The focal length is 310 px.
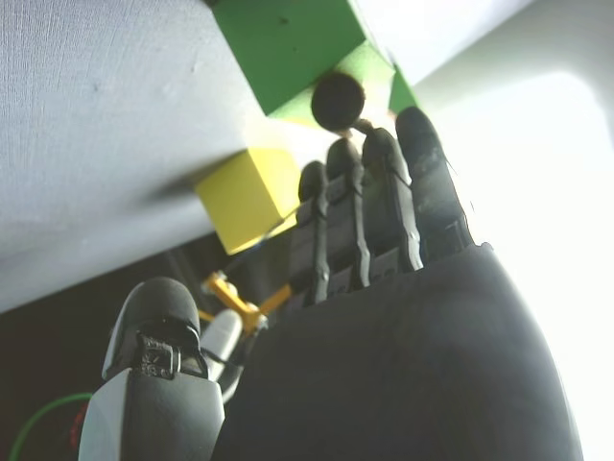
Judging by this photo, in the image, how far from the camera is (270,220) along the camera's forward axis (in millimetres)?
409

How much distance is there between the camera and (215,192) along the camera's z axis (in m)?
0.43

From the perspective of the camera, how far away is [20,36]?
11.9 cm

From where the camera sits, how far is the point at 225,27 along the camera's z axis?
143 mm

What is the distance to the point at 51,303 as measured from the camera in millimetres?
650

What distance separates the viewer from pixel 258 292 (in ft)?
3.29

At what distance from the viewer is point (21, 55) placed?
126mm

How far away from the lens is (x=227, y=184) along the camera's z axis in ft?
1.37
